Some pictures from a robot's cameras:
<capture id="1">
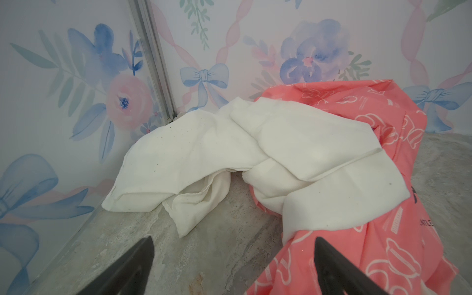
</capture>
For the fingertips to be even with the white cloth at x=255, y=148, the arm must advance 15.1 cm.
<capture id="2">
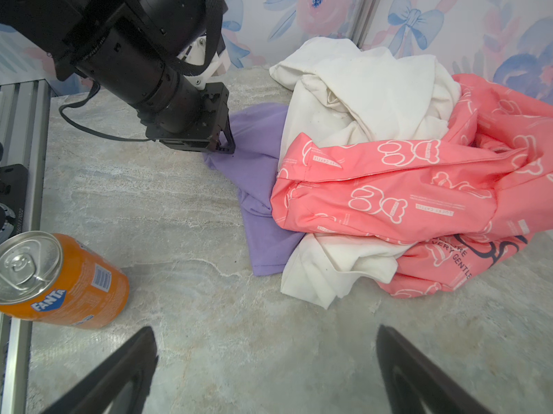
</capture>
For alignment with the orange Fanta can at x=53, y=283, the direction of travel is left.
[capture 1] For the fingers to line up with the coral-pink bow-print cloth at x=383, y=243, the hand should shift 15.1 cm right.
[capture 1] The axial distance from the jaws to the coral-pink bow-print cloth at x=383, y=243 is 4.5 cm.
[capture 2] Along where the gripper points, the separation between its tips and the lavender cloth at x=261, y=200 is 22.8 cm.
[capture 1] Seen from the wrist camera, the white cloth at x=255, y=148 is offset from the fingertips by 3.6 cm right.
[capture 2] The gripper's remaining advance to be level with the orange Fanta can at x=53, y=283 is 7.0 cm.
